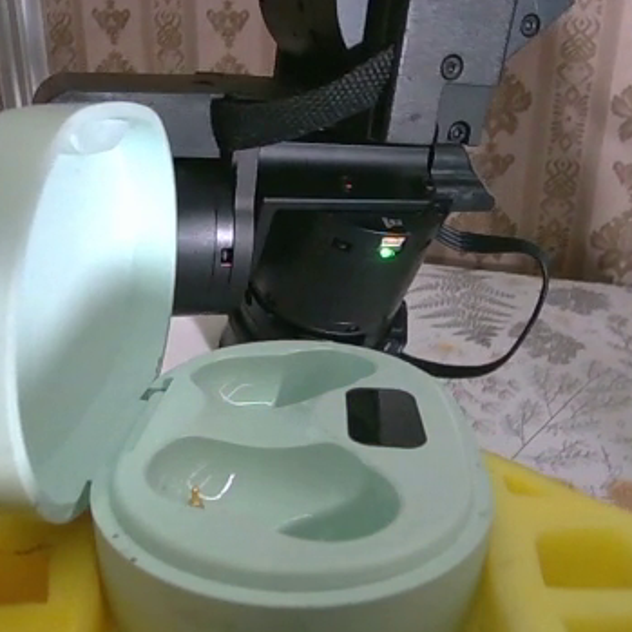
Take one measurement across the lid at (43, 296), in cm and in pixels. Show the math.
True span ≈ 3.5 cm
Edge pixels: (20, 510), (65, 105)
Span in pixels = √((65 − 20)² + (510 − 105)²) = 407 px
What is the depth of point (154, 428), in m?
0.072
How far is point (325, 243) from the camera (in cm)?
20.6
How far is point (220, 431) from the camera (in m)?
0.071
